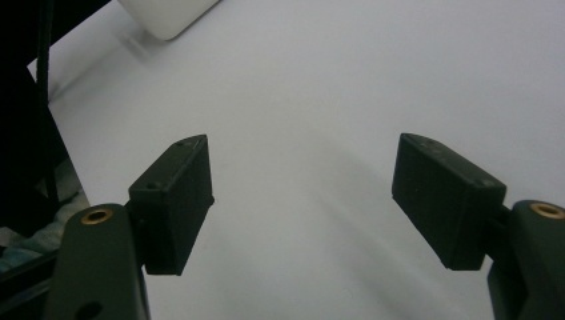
Operator: Out of the spot at <257, 20> and the spot at <145, 227>, which one is the farther away?
Robot: the spot at <257, 20>
Operator: Is the separation between the bin at <169, 16> and the camera under 600 millimetres? Yes or no?
Robot: yes
Operator: At what distance from the camera does the spot at <443, 304> appear? Report lengths in mm.
Robot: roughly 126 millimetres
Operator: Estimate the camera's range to the spot at <88, 31>. Report lengths in mm.
Robot: roughly 442 millimetres
Operator: Depth of the spot at <307, 24> from the viewer? Report lengths in mm.
Robot: roughly 268 millimetres
Operator: What's the distance from my viewpoint to the spot at <536, 224>? Report lengths in mm.
Robot: roughly 63 millimetres
Operator: how far away is the spot at <15, 306> from the camera in this shot
Report lengths in mm.
Robot: roughly 61 millimetres
Operator: Give an estimate of the distance between the bin at <169, 16> and the spot at <15, 306>. Report lengths in mm.
Robot: roughly 324 millimetres
